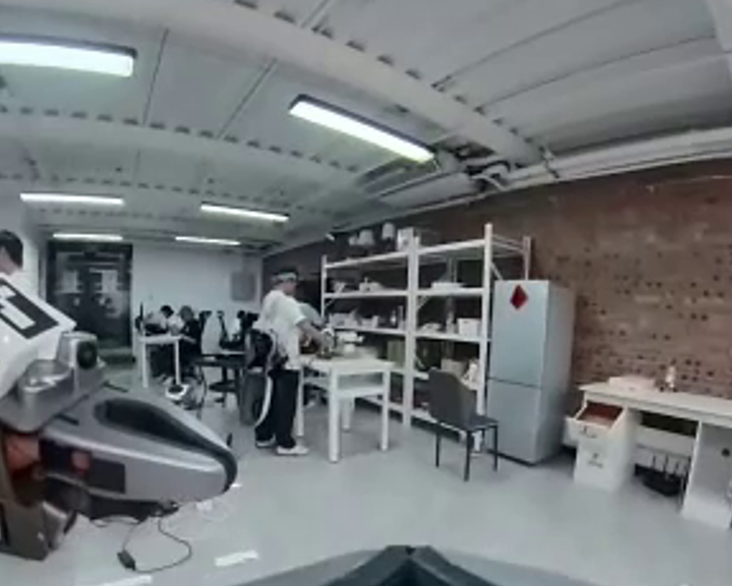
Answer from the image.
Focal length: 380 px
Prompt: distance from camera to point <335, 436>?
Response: 2902 mm

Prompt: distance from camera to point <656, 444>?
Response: 2264 mm

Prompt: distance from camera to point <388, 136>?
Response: 2839 mm

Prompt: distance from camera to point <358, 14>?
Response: 2044 mm

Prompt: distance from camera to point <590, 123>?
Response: 2871 mm

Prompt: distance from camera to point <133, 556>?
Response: 1486 mm

